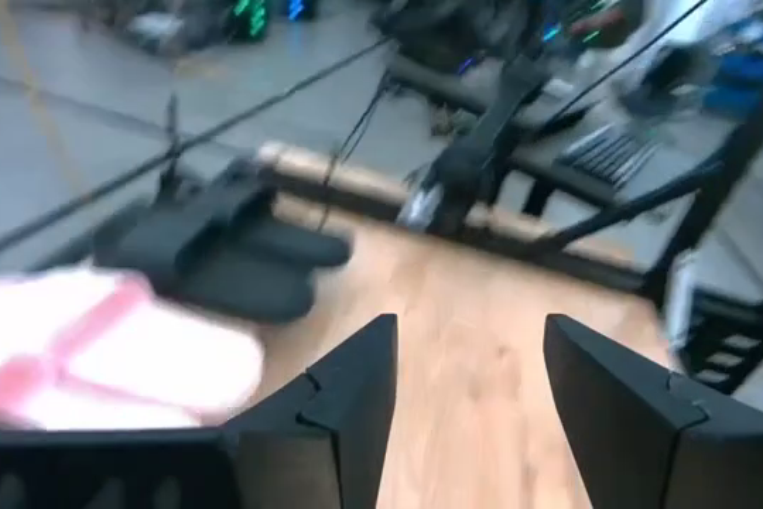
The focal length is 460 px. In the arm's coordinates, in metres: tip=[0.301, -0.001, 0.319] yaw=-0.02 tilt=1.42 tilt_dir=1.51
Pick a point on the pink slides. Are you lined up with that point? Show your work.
Pink slides: pixel (106, 355)
Going straight down, the gripper lands: below the picture
Gap right in the picture ≈ -0.227 m
Gap up in the picture ≈ 0.198 m
Picture right, in the arm's axes = (cos(yaw), sin(yaw)) = (cos(-0.02), sin(-0.02)) = (1.000, -0.020)
Picture up, in the arm's axes = (-sin(yaw), cos(yaw)) = (0.020, 1.000)
Move = gap right × picture right + gap up × picture up = -0.227 × (1.000, -0.020) + 0.198 × (0.020, 1.000) = (-0.223, 0.203) m
Goal = tip + move = (0.301, -0.001) + (-0.223, 0.203) = (0.078, 0.202) m
Length of the move = √((-0.223)² + 0.203²) = 0.302 m
Lined up (within 0.02 m)? 0.302 ≥ 0.02, so no
